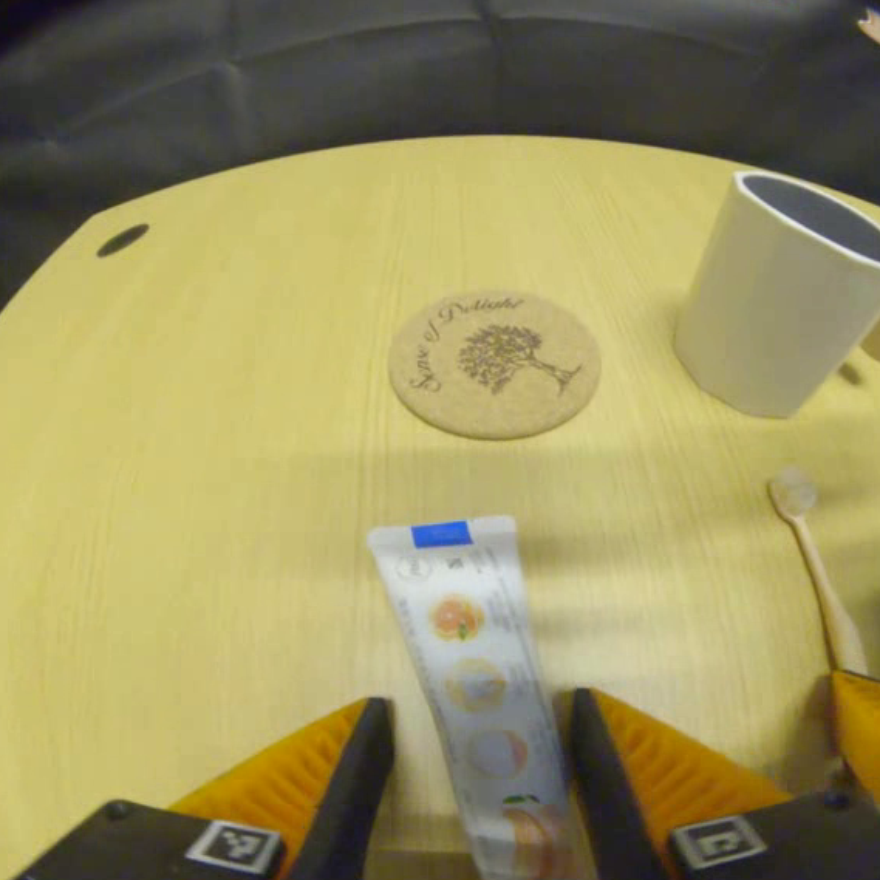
- Put a dot at the midpoint of the white cup and the white toothpaste tube: is the white cup to the dot's right or left? Format: JSON
- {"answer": "right"}
- If the white toothpaste tube were pushed sideways until it fit snugly against the white cup, which way would it travel in the photo, right or left? Format: JSON
- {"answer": "right"}
